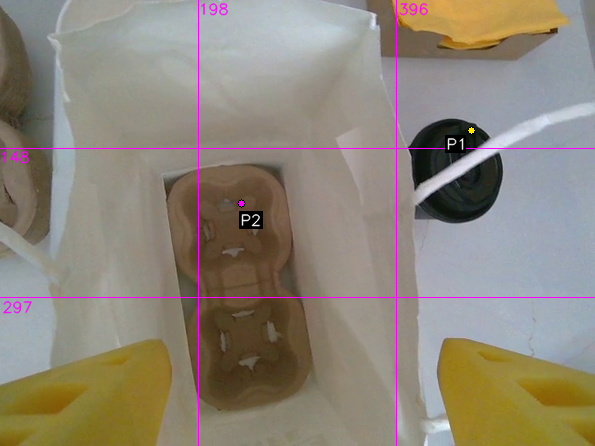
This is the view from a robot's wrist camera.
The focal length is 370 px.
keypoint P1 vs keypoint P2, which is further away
keypoint P2
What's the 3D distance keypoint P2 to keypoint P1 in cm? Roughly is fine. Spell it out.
twenty-two centimetres
